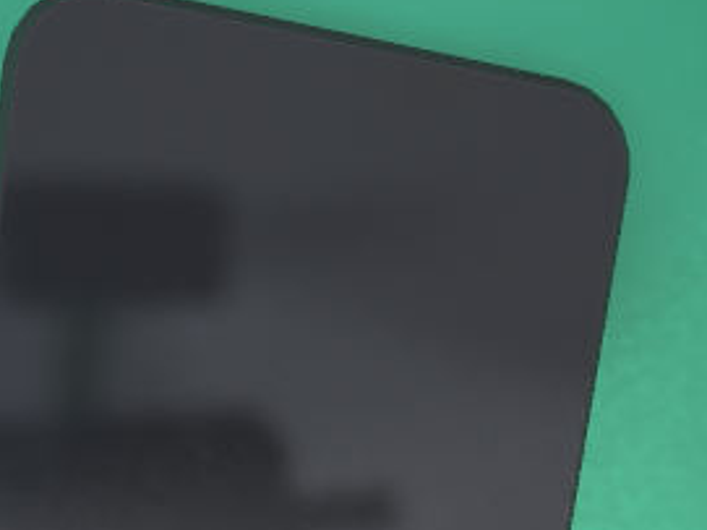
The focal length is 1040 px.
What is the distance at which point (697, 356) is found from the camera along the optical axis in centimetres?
14.3

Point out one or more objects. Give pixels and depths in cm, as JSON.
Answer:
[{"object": "phone", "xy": [233, 408], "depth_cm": 12.1}]

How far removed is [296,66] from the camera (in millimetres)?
122

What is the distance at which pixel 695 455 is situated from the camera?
14.3 centimetres

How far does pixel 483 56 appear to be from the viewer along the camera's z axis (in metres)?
0.135
